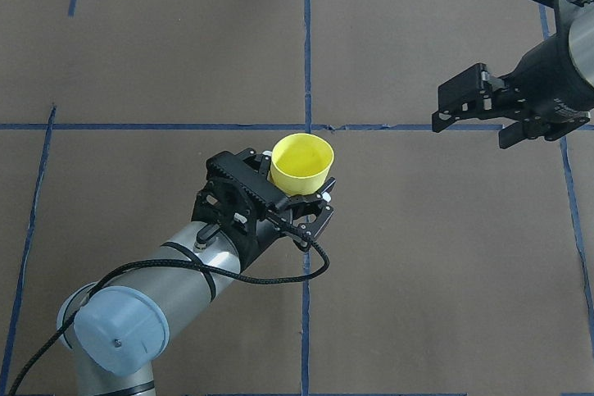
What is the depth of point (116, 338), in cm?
48.0
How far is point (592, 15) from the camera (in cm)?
45.6
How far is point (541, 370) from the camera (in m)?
0.770
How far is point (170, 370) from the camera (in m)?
0.767
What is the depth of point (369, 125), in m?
0.901
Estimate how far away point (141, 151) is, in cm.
88.4
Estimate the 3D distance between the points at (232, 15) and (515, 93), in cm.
58.9
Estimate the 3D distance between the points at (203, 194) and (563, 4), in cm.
36.8
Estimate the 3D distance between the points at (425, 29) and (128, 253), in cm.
59.9
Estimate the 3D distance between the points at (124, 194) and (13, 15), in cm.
39.8
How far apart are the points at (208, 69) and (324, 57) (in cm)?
19.2
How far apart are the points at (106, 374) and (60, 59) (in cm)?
58.5
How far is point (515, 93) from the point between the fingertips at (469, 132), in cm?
10.9
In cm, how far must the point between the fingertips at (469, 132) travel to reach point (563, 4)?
17.7
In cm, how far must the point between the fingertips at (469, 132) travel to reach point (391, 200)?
23.8
